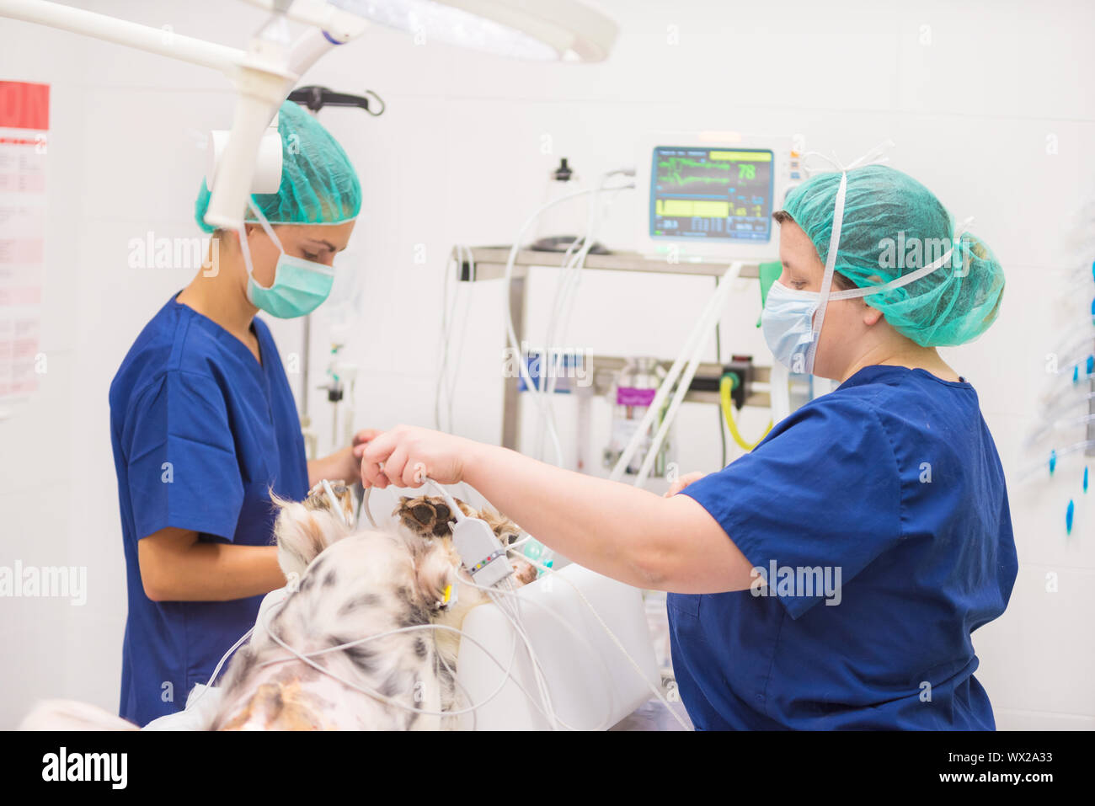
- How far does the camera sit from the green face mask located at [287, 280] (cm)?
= 160
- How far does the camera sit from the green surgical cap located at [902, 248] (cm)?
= 129
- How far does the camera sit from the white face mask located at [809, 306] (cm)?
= 135
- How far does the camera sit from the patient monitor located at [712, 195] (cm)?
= 197
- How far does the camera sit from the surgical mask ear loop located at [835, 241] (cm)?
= 131
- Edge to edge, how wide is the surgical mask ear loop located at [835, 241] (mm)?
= 10
